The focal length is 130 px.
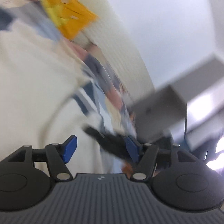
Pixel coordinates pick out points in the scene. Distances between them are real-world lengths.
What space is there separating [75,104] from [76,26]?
2.584 feet

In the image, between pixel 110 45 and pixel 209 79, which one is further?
pixel 209 79

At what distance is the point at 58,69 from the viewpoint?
0.395 meters

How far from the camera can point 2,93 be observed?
16.5cm

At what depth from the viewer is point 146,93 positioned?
172.3 cm

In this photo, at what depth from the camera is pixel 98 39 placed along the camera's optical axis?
106.4cm

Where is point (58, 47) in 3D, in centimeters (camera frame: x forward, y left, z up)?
(60.8, 28.9, 35.4)

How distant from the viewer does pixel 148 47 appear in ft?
4.410

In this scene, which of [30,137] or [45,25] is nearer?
[30,137]

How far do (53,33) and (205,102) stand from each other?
1.994 m

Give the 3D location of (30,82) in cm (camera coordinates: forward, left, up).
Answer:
(25.1, 18.7, 6.8)

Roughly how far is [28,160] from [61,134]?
0.680 feet

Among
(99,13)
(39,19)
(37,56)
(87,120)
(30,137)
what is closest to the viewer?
(30,137)

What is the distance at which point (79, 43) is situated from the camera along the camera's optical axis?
1.029 meters

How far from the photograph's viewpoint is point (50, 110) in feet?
0.900

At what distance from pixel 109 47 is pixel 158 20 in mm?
696

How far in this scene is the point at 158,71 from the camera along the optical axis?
1636 millimetres
